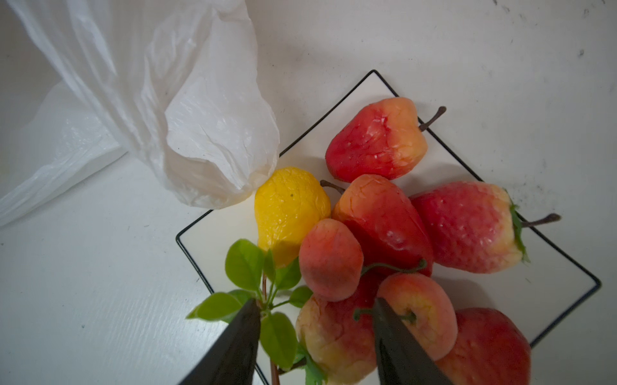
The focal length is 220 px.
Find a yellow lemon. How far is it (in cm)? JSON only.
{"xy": [287, 206], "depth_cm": 13.5}
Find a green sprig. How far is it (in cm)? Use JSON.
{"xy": [246, 266], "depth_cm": 12.7}
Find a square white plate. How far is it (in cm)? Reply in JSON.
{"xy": [550, 289], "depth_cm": 14.7}
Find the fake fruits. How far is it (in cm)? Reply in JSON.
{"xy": [380, 220], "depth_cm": 12.9}
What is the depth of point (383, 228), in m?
0.128
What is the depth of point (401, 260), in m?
0.128
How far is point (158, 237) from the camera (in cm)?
20.0
